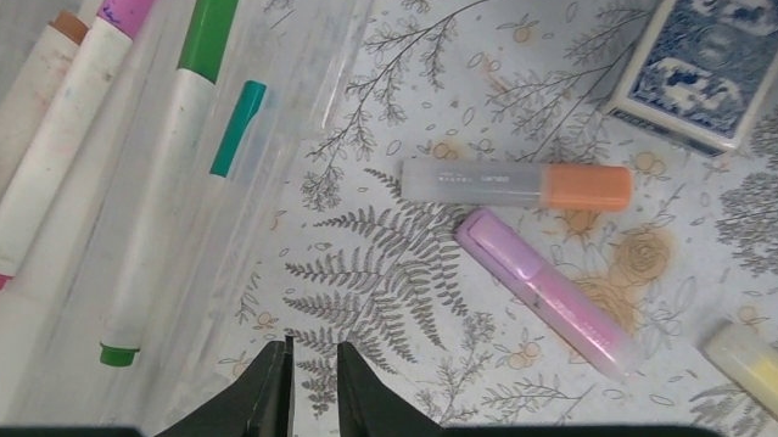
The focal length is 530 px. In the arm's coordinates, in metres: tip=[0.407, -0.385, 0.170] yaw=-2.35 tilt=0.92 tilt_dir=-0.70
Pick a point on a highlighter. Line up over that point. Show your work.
Highlighter: at (494, 245)
Going straight down, the gripper lands at: (345, 324)
Gap right in the image ≈ 0.081 m
Gap up in the image ≈ 0.043 m
Image right, in the arm's axes = (cos(yaw), sin(yaw)) = (cos(-2.35), sin(-2.35)) = (-0.703, -0.711)
Image up, in the arm's axes = (-sin(yaw), cos(yaw)) = (0.711, -0.703)
Move = gap right * image right + gap up * image up = 0.081 * (-0.703, -0.711) + 0.043 * (0.711, -0.703) = (-0.026, -0.088) m
New position = tip + move = (0.407, -0.385) + (-0.026, -0.088) = (0.381, -0.473) m
Distance to move = sqrt((-0.026)^2 + (-0.088)^2) = 0.092 m
Lined up before moving (within 0.02 m)? 0.092 >= 0.02, so no
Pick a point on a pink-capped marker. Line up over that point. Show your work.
Pink-capped marker: at (100, 59)
Going straight down, the gripper lands at: (345, 324)
Gap right in the image ≈ -0.067 m
Gap up in the image ≈ 0.090 m
Image right, in the arm's axes = (cos(yaw), sin(yaw)) = (cos(-2.35), sin(-2.35)) = (-0.703, -0.711)
Image up, in the arm's axes = (-sin(yaw), cos(yaw)) = (0.711, -0.703)
Move = gap right * image right + gap up * image up = -0.067 * (-0.703, -0.711) + 0.090 * (0.711, -0.703) = (0.111, -0.016) m
New position = tip + move = (0.407, -0.385) + (0.111, -0.016) = (0.518, -0.401) m
Distance to move = sqrt(0.111^2 + (-0.016)^2) = 0.112 m
Lined up before moving (within 0.02 m)? 0.112 >= 0.02, so no
